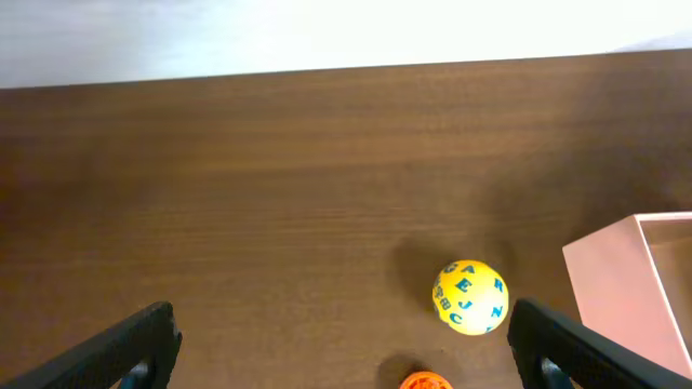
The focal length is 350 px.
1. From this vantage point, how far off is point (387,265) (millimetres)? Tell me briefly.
In this image, the depth of point (387,265) is roughly 373 millimetres.
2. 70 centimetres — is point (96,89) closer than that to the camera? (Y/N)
Y
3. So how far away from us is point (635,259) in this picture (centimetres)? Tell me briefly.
From where the picture was taken, point (635,259) is about 28 centimetres away.
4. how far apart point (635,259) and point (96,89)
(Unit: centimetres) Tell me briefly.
The distance separating point (635,259) and point (96,89) is roughly 64 centimetres.
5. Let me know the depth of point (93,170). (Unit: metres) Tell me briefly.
In this image, the depth of point (93,170) is roughly 0.43 metres.
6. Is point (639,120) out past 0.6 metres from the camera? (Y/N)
N
